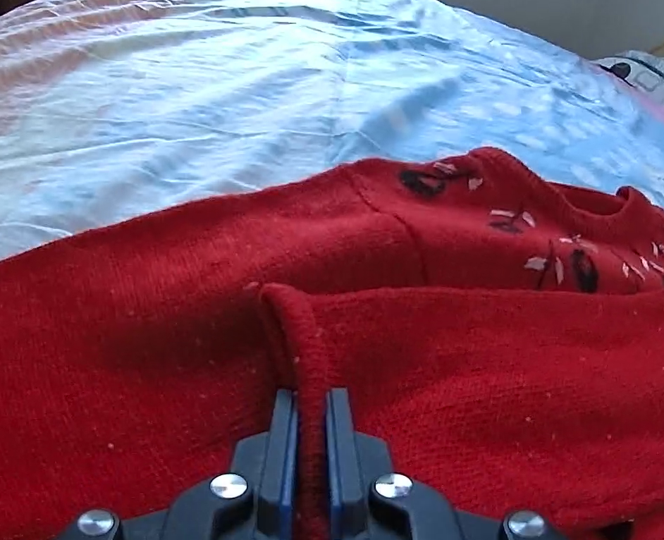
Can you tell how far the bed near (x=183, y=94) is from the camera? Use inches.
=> approximately 10.9 inches
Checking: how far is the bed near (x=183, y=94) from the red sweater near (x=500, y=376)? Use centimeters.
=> approximately 26.9 centimeters
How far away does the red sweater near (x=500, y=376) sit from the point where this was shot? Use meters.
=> approximately 0.137 meters
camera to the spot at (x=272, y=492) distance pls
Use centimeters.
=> approximately 7.7 centimeters
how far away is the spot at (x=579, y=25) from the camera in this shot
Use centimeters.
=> approximately 167.5 centimeters
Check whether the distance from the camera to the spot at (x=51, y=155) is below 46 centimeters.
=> yes
